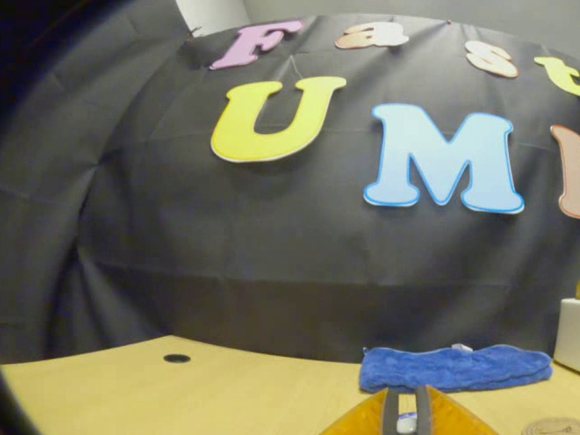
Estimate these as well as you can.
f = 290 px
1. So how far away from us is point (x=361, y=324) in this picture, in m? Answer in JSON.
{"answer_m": 0.56}
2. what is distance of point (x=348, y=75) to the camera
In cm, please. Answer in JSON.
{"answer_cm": 81}
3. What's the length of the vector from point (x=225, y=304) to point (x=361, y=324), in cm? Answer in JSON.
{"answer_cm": 33}
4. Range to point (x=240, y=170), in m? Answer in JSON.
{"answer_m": 0.74}
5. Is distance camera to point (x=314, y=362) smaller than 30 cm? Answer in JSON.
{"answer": false}
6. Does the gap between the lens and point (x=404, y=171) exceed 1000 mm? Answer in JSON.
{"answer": false}
